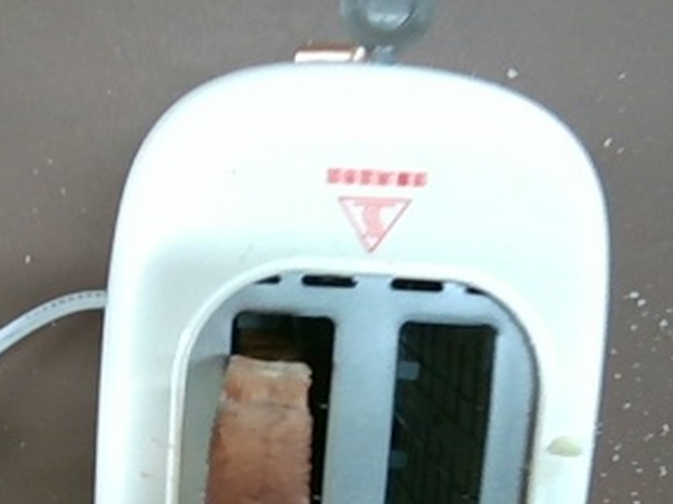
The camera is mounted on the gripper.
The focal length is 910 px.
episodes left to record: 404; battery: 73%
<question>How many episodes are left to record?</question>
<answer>There are 404 episodes left to record.</answer>
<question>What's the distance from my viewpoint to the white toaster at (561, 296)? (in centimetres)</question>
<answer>23.2</answer>
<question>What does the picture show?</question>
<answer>It shows a white two-slot toaster from above, with what looks like a slice of bread in its left slot.</answer>
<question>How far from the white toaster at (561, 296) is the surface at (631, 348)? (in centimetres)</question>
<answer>19.6</answer>
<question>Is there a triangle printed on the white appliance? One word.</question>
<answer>Yes</answer>
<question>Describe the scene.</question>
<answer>A white toaster with two slots sits on a brown surface, seen from above. Something brown that looks like bread sticks out of the left slot, while the right slot looks empty. Pale crumbs are scattered on the surface, and a light-coloured cord runs off to the left.</answer>
